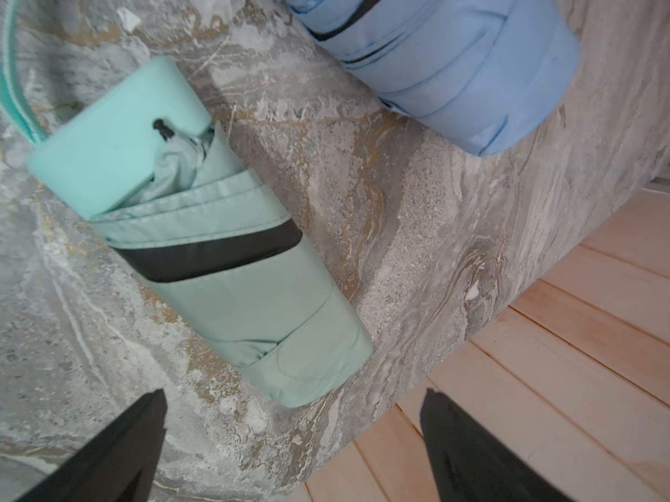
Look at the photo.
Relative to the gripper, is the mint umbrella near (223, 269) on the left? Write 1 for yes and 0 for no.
1
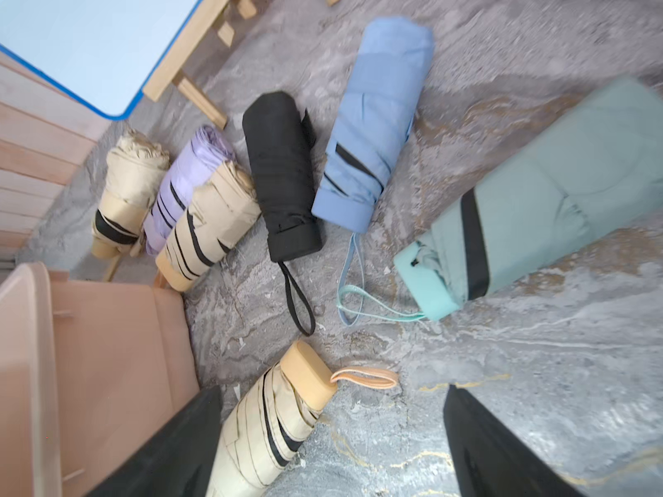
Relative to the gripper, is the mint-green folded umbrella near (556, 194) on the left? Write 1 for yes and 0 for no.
0
